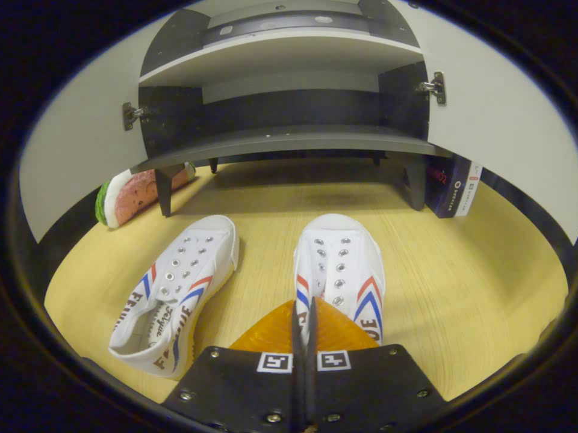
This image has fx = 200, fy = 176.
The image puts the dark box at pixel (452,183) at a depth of 8.2 in.
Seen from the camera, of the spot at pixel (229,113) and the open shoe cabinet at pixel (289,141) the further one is the spot at pixel (229,113).
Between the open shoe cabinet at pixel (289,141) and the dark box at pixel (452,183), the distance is 9.8 in.
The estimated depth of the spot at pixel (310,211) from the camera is 11.2 in.
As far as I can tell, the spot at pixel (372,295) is 4.9 in from the camera.
